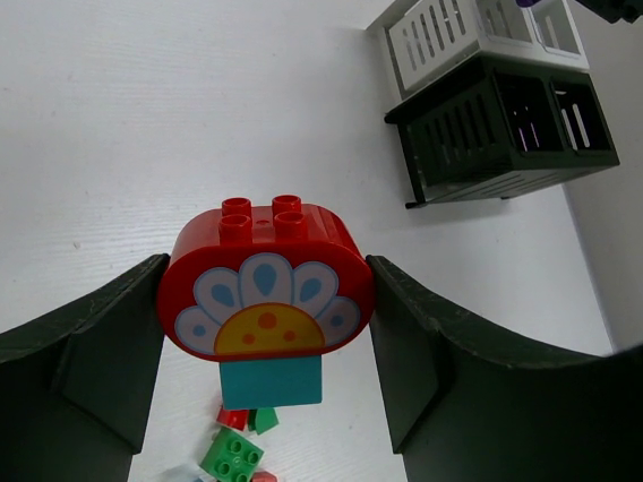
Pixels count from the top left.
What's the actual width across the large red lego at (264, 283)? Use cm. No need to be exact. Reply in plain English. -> Edge to edge, the large red lego at (264, 283) spans 6 centimetres.
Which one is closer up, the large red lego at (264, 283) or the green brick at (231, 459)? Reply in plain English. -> Between the large red lego at (264, 283) and the green brick at (231, 459), the one that comes first in depth is the large red lego.
